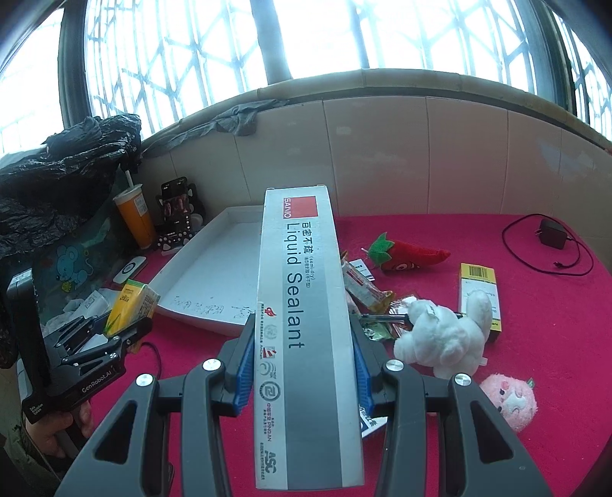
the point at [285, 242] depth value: 13 centimetres
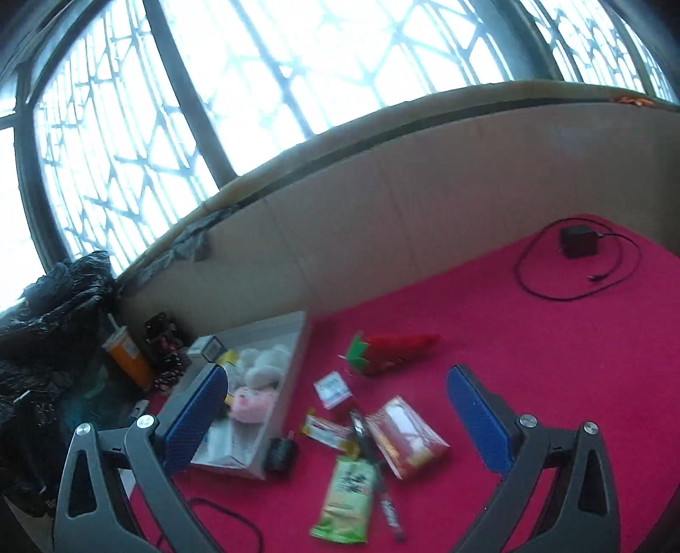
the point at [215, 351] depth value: 42 centimetres
